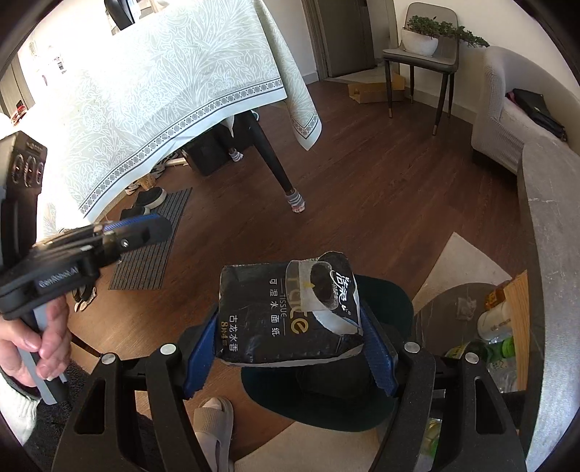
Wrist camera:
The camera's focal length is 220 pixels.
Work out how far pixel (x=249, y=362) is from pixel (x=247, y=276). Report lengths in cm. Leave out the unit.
4
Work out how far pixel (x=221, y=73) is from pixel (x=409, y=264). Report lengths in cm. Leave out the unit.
68
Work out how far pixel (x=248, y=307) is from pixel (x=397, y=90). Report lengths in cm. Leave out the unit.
171
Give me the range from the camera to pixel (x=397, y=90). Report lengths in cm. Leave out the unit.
115
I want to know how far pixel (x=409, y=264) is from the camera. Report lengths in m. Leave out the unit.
0.59
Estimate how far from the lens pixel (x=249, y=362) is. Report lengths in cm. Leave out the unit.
9
